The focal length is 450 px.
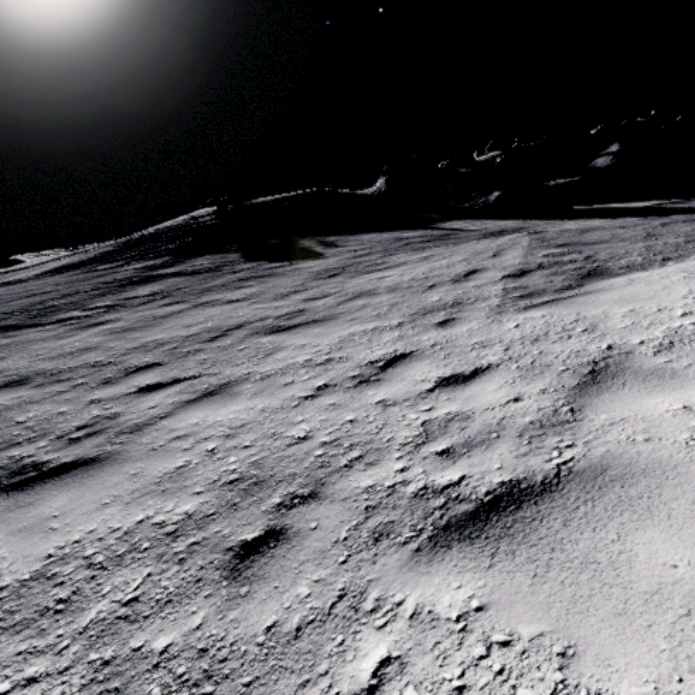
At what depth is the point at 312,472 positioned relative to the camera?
10.7 ft

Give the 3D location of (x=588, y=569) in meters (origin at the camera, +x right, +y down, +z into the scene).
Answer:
(0.97, 0.89, 1.78)

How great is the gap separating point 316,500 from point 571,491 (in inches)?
59.5

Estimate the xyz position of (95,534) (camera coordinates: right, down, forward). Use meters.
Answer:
(-1.69, 1.26, 3.23)

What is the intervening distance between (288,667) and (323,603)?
30 cm

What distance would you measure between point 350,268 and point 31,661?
34.6 feet

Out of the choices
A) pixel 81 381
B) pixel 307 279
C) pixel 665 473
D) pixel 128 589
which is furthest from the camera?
pixel 307 279

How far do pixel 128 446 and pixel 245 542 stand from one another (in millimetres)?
2371

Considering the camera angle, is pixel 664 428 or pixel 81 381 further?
pixel 81 381

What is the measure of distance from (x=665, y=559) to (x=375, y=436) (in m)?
2.08

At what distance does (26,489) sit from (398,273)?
757 centimetres

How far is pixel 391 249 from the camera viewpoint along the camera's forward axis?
45.2 feet

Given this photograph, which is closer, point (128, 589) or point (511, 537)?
point (511, 537)

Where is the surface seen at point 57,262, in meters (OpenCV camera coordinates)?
(-14.43, -4.29, 23.57)

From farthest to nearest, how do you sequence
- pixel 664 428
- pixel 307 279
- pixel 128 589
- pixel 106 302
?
1. pixel 106 302
2. pixel 307 279
3. pixel 128 589
4. pixel 664 428

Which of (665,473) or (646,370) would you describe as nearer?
(665,473)

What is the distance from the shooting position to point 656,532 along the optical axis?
181 centimetres

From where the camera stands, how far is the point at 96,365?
7.59 metres

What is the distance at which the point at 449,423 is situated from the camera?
338 cm

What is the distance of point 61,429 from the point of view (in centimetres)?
539

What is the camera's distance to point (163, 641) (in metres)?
2.21

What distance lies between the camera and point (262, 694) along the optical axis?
1.86m

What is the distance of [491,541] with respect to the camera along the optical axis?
211 cm
